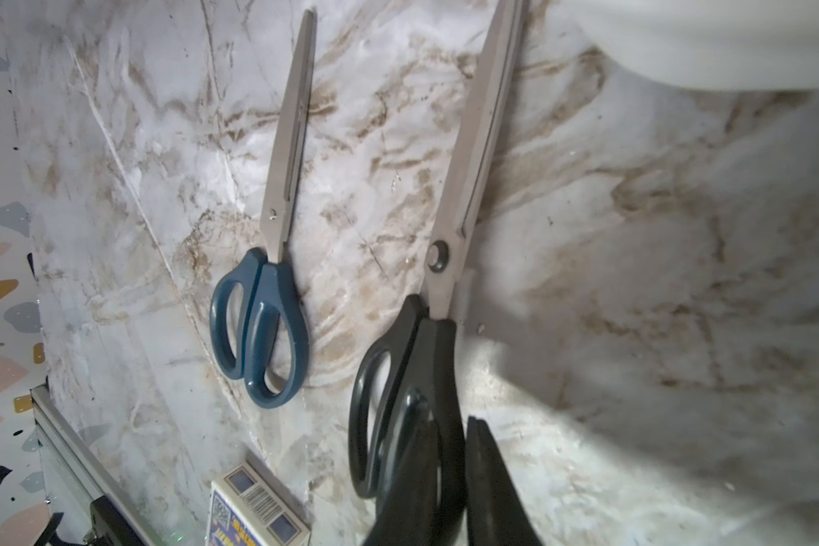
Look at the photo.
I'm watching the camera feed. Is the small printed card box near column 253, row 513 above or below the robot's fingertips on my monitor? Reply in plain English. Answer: The small printed card box near column 253, row 513 appears below the robot's fingertips in the frame.
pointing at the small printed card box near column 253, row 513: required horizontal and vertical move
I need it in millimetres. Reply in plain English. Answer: Go 106mm to the left and 106mm down.
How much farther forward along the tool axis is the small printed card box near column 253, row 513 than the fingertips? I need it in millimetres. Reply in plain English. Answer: 35mm more.
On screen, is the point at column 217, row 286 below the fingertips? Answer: No.
